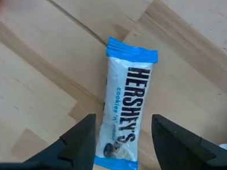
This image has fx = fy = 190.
Prompt: Compute the distance along the gripper's forward axis from the finger tips to the blue-and-white candy bar at (128,99). (in cm)
Response: 1.4 cm.

Prompt: Vertically, in the gripper's view, how far is the blue-and-white candy bar at (128,99) from the jaws' center line? (in cm)
Response: Up 1.0 cm.

